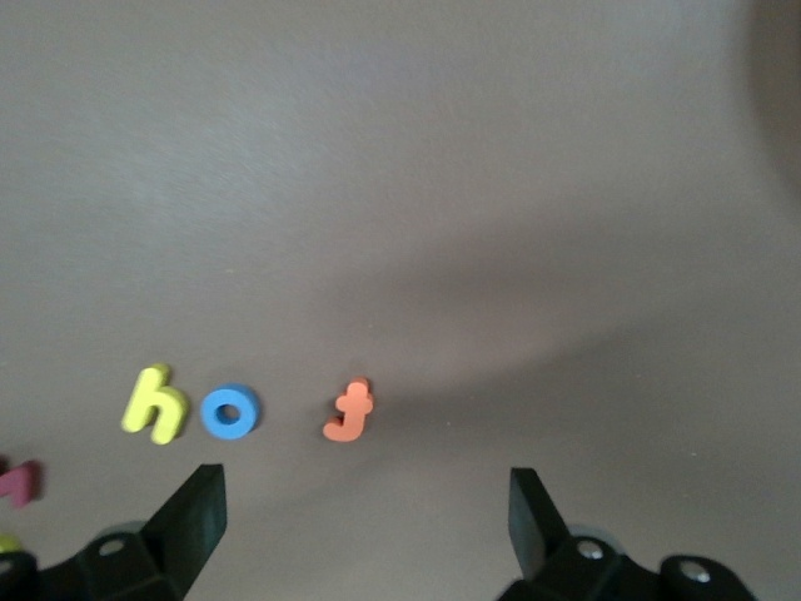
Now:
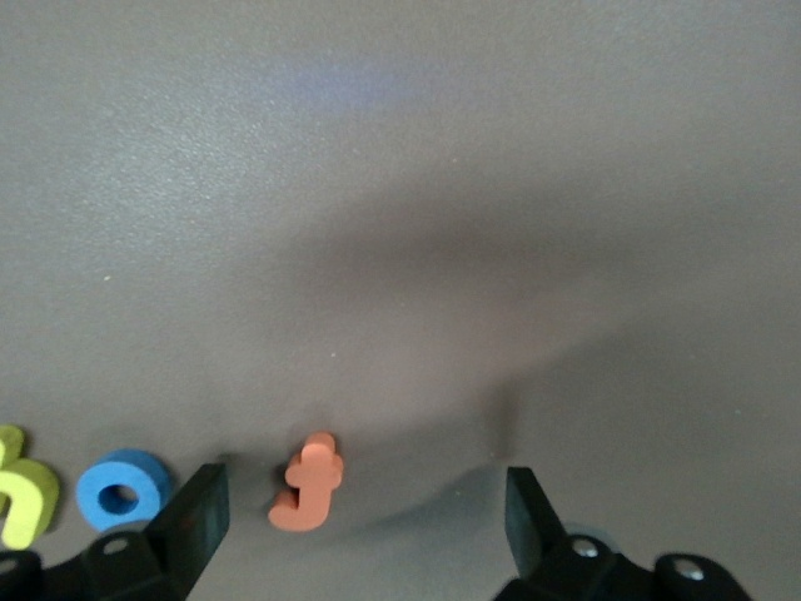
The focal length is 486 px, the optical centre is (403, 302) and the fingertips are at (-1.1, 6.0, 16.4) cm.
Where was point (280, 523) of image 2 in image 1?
[331, 435]
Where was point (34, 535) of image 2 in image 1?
[172, 436]
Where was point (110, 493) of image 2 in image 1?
[221, 411]
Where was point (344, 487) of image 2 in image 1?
[375, 412]
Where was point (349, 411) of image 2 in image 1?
[380, 364]
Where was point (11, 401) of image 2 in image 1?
[162, 348]
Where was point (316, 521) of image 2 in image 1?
[354, 435]
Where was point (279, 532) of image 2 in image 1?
[330, 441]
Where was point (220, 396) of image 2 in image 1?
[295, 350]
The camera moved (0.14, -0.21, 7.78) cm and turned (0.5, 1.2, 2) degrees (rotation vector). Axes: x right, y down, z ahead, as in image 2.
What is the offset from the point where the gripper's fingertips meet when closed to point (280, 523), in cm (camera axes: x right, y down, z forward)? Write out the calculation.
Same point in image 1: (331, 435)
Lens distortion: small
With the camera's turn undone = (331, 435) rotated by (-0.5, -1.2, -2) degrees = (325, 443)
Disparity in y = 443 - 523 = -80 px
Pixels from centre = 443 - 302 = 141 px
Depth = (focal length * move down - pixels from centre * move ahead) / disparity = (486 * (-0.21) - 141 * 7.78) / (-80) = (-102.06 - 1096.98) / (-80) = -1199.04 / (-80) = 15.0 cm
Right of the camera = (x - centre x) * depth / focal length = (280 - 403) * 15.0 / 486 = -3.8 cm
Down from the camera = (y - centre y) * depth / focal length = (523 - 302) * 15.0 / 486 = 6.8 cm
Offset = (right, down, depth) - fingertips = (-3.8, 6.8, 15.0) - (-1.1, 6.0, 16.4) = (-2.7, 0.8, -1.4) cm
Between the fingers? maybe
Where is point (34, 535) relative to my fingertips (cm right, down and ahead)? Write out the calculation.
Same point in image 1: (172, 436)
Lens distortion: small
With the camera's turn undone = (172, 436) rotated by (-0.5, -1.2, -2) degrees = (164, 450)
Disparity in x = 164 - 34 = 130 px
Pixels from centre = 164 - 403 = -239 px
Depth = (focal length * move right - pixels from centre * move ahead) / disparity = (486 * 0.14 - (-239) * 7.78) / 130 = (68.04 - (-1859.42)) / 130 = 1927.46 / 130 = 14.8 cm
Right of the camera ≈ -11.4 cm
Down from the camera ≈ 7.2 cm
Offset = (right, down, depth) - fingertips = (-11.4, 7.2, 14.8) - (-1.1, 6.0, 16.4) = (-10.3, 1.2, -1.6) cm
Between the fingers? no
